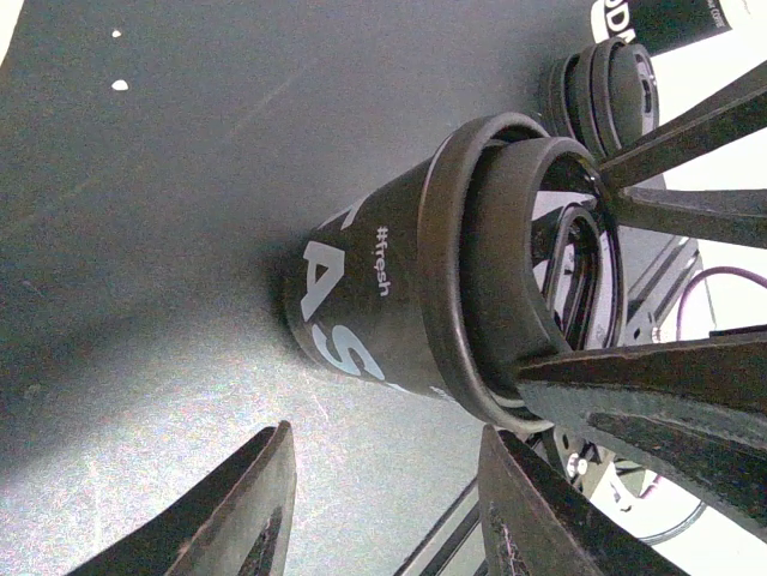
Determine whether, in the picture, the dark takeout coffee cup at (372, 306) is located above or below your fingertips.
In the picture, the dark takeout coffee cup at (372, 306) is above the fingertips.
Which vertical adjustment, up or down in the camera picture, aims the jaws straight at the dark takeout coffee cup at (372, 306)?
Should be up.
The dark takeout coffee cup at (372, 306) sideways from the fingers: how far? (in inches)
Just about 0.2 in left.
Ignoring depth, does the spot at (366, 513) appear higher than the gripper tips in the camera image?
No.
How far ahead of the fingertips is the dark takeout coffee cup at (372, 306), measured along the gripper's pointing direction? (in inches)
About 1.5 in, forward only.
